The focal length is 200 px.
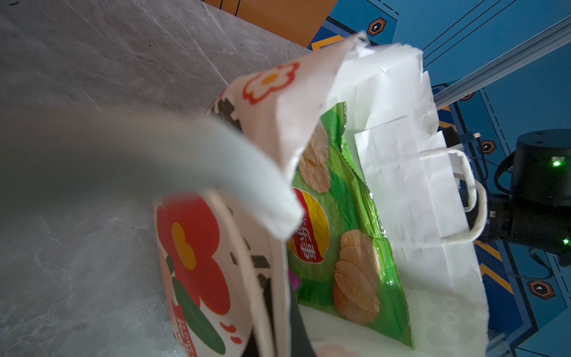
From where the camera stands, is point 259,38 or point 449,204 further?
point 259,38

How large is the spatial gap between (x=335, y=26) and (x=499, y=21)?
431mm

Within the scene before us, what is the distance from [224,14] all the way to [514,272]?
1013 mm

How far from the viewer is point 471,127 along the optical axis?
0.700 meters

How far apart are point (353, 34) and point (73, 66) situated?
58.9cm

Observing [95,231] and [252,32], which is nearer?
[95,231]

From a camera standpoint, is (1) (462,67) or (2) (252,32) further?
(1) (462,67)

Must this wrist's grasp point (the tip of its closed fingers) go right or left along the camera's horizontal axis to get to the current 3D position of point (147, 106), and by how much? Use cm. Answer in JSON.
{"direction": "left", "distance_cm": 20.7}

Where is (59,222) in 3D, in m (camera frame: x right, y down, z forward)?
(-0.259, 0.052, 0.236)

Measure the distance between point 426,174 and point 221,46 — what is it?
425 millimetres

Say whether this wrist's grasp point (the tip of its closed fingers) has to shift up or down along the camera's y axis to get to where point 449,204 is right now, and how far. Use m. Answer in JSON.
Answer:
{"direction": "up", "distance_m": 0.027}

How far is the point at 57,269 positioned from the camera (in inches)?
8.84

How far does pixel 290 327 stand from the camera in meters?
0.063

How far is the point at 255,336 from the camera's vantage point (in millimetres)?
64

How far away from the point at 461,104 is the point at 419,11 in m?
0.427

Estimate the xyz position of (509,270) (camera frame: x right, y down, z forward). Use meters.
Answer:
(0.681, 0.262, 0.590)

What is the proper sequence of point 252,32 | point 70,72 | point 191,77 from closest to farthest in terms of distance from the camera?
point 70,72
point 191,77
point 252,32

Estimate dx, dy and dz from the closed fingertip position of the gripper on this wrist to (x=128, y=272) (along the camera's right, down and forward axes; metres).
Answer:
(-0.188, 0.064, 0.157)

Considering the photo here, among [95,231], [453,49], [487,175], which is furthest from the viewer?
[487,175]

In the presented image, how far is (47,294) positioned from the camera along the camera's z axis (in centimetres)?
21.6

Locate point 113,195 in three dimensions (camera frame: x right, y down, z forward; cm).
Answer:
(-21.8, 2.6, 26.4)

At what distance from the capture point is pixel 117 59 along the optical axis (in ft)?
1.033

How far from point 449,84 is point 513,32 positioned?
19.1 centimetres

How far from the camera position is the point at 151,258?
0.265m

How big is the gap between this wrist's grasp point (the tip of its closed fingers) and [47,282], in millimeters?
288

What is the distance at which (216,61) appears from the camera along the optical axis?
0.397 m

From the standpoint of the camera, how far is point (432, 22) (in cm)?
51.4
